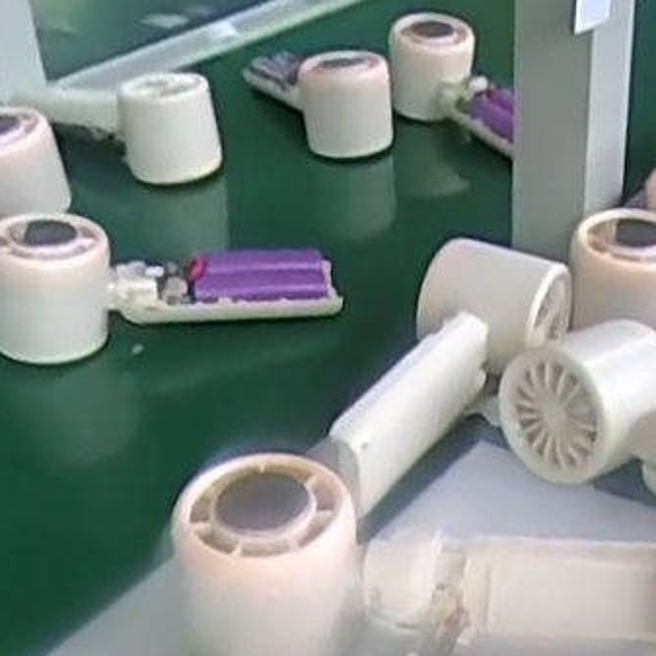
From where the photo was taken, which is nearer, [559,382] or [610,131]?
[559,382]

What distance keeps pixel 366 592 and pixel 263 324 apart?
8.99 inches

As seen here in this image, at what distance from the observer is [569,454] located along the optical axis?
44.0cm

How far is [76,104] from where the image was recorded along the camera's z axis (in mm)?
782

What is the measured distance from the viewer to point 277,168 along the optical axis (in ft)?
2.598

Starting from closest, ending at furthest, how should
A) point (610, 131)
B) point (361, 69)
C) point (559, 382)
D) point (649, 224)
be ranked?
point (559, 382)
point (649, 224)
point (610, 131)
point (361, 69)

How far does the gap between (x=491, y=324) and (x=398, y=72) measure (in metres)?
0.330

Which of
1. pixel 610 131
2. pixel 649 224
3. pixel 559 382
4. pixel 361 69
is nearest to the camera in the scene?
pixel 559 382

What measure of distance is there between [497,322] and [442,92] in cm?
30.0

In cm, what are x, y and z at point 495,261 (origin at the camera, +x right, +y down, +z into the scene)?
(7.4, -2.9, 52.0)

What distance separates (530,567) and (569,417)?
0.243 feet

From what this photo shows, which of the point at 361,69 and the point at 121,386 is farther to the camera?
the point at 361,69

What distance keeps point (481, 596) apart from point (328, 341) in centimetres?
23.3

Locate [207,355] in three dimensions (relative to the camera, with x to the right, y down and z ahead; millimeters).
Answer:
(-58, 13, 589)

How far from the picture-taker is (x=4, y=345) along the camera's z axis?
570 millimetres

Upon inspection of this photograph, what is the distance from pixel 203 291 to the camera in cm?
57.7

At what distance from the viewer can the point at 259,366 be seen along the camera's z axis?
0.595 m

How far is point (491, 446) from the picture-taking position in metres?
0.471

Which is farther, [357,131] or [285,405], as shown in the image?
[357,131]

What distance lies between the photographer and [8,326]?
1.846ft

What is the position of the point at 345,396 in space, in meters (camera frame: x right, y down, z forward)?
(0.009, 0.035, 0.615)

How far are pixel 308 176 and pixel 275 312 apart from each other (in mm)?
215

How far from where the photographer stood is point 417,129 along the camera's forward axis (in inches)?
31.70
